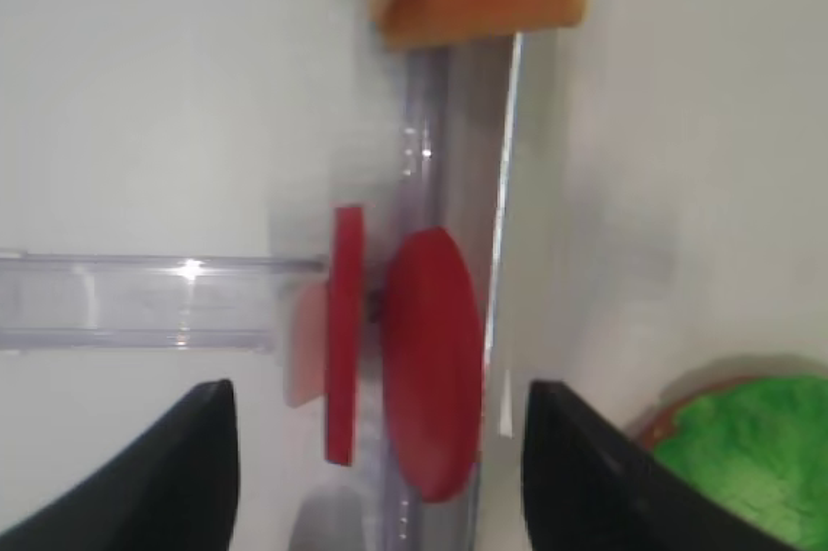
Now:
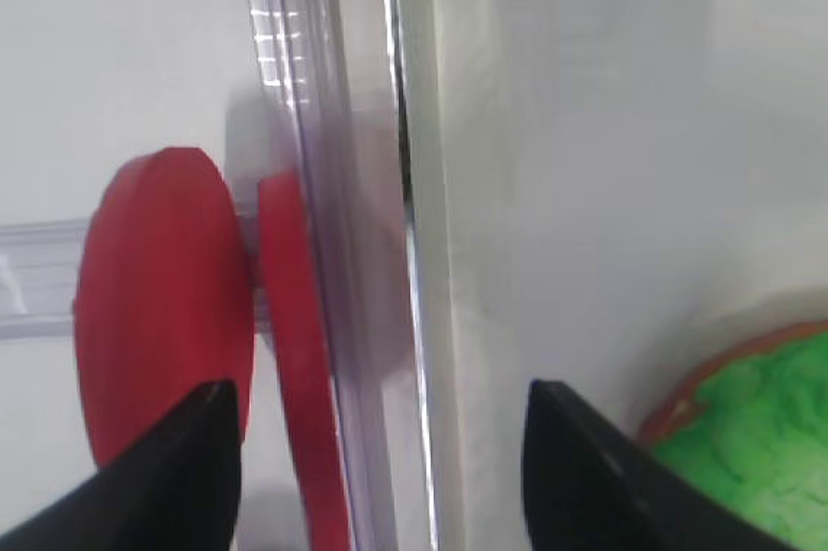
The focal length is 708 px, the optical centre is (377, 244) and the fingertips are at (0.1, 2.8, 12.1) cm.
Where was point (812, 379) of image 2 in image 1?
[750, 412]
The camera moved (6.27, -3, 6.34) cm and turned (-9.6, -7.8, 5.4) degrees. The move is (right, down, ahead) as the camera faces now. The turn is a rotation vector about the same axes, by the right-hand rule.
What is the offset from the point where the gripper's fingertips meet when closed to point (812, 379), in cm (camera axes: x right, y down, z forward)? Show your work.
In image 1: (750, 412)
Lens distortion: small
Without the rotation = (750, 412) rotated by (9.6, 7.8, -5.4) degrees = (883, 257)
Disparity in y = 257 − 379 = -122 px
Pixels from centre = 257 − 244 = 13 px
Depth = (focal length × move down − pixels from centre × move ahead) ÷ disparity = (708 × (-3) − 13 × 6.34) ÷ (-122) = (-2124 − 82.42) ÷ (-122) = -2206.42 ÷ (-122) = 18.1 cm
Right of the camera ≈ 11.0 cm
Down from the camera ≈ 3.4 cm
From the fingertips = (right, down, depth) − fingertips = (11.0, 3.4, 18.1) − (0.1, 2.8, 12.1) = (10.9, 0.6, 6.0) cm
Between the fingers? no
